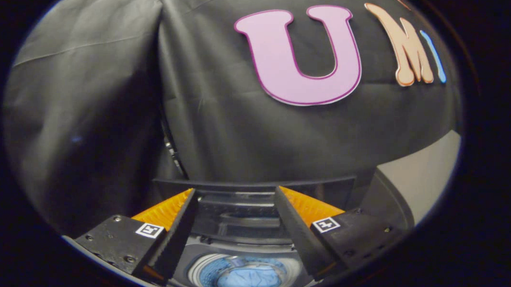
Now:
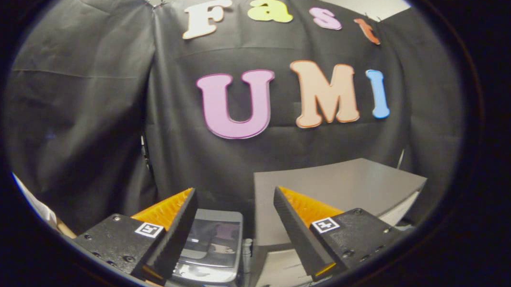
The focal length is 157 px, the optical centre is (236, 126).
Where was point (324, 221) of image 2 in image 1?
on the gripper
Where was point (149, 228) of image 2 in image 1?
on the gripper
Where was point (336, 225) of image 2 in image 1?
on the gripper
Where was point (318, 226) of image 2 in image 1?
on the gripper
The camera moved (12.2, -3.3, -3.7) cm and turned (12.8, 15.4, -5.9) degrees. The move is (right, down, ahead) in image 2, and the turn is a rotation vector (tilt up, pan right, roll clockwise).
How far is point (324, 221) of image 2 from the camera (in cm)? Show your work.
Match in image 1: it moves with the camera, so can't triangulate
Depth by eye ≈ 6.4 cm
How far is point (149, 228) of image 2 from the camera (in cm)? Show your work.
Match in image 1: it moves with the camera, so can't triangulate
Depth by eye ≈ 5.9 cm
